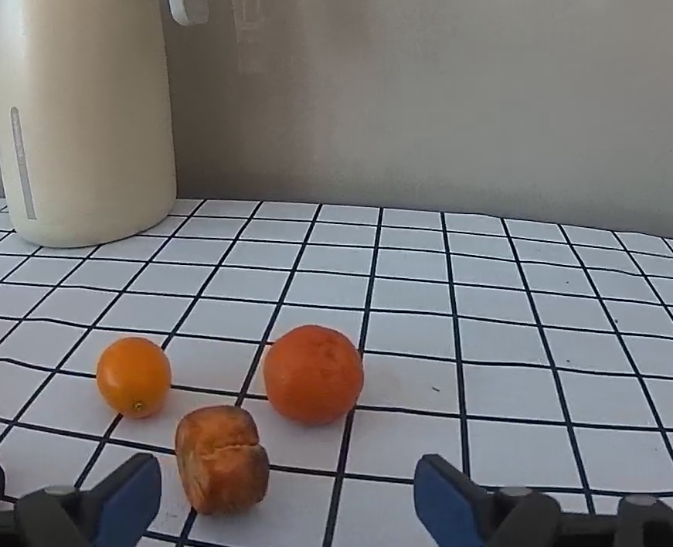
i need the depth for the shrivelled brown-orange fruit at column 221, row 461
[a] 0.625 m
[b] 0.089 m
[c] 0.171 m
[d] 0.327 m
c

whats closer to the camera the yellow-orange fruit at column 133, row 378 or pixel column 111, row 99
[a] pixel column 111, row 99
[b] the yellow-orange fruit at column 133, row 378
b

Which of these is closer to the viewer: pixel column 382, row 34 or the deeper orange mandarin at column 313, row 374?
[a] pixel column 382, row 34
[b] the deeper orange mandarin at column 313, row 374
b

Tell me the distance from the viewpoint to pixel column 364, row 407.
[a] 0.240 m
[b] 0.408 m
a

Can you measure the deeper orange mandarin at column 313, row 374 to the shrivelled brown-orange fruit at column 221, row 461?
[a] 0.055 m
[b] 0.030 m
a

